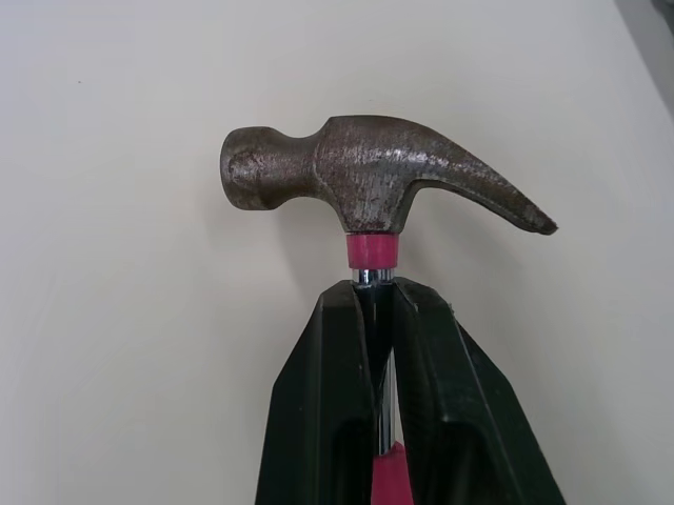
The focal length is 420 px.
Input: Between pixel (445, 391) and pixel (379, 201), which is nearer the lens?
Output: Pixel (445, 391).
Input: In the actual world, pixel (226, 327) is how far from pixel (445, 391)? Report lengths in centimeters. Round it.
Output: 8 centimetres.
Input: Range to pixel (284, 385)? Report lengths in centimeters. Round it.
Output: 7 centimetres.
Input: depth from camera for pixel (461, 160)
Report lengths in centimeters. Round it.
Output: 9 centimetres.
